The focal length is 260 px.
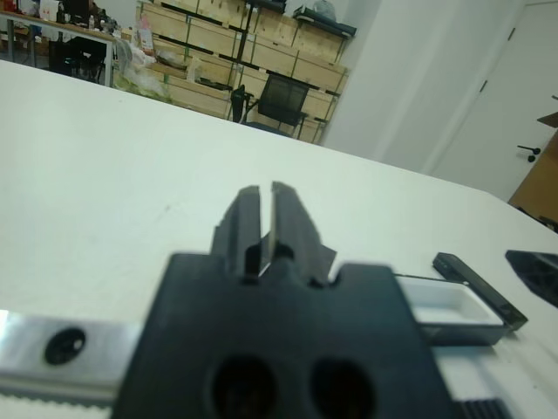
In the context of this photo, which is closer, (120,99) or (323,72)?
(120,99)

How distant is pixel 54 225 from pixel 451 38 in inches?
130.29

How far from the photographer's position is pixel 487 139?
7.618 feet

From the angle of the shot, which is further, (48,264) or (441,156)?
(441,156)

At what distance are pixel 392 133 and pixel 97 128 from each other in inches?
116.58

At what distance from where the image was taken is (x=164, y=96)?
7.907 feet

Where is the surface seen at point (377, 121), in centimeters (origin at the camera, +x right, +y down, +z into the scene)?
(118.8, -92.8, 268.9)

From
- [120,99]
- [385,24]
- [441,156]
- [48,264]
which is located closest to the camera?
[48,264]

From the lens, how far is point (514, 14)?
7.330ft

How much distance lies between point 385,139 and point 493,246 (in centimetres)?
268.2

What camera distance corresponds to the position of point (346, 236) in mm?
284

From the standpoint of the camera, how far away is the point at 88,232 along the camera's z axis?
0.178 metres

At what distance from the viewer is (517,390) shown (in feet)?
0.530

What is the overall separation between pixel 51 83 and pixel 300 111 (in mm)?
2219

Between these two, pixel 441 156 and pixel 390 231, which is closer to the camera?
pixel 390 231

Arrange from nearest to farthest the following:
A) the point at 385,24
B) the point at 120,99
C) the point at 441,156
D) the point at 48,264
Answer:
the point at 48,264 < the point at 120,99 < the point at 385,24 < the point at 441,156

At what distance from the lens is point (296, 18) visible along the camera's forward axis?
2544mm

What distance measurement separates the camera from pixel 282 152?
1.726ft

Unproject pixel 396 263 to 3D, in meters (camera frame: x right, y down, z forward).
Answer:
(0.136, 0.054, 0.263)

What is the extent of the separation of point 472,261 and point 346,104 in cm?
264.0

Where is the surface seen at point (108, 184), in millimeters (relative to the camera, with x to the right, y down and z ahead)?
(-143, -24, 238)

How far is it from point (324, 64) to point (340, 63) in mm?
304

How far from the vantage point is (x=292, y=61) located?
2524 mm
